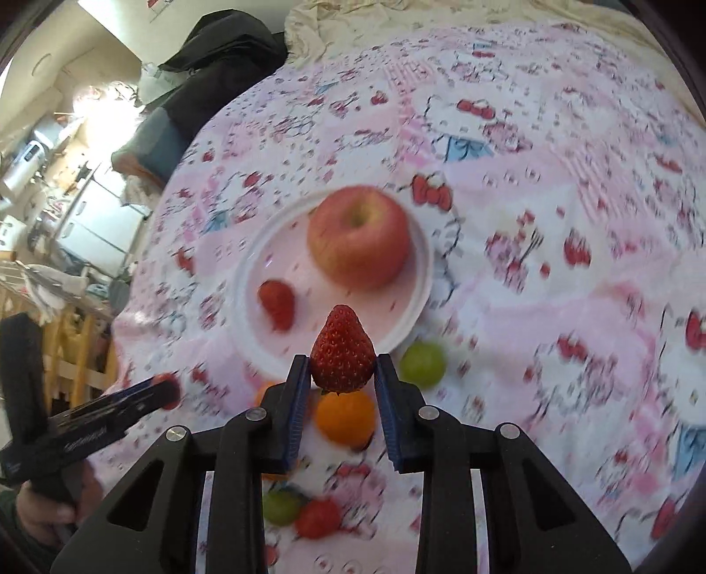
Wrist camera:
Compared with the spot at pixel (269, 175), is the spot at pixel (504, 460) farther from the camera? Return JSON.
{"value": false}
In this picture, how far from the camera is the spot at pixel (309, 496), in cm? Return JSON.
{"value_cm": 16.3}
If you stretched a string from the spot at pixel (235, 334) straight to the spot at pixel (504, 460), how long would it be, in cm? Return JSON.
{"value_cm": 23.8}
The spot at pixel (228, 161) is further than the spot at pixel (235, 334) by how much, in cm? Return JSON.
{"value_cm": 17.4}
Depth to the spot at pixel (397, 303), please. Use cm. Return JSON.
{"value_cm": 21.7}
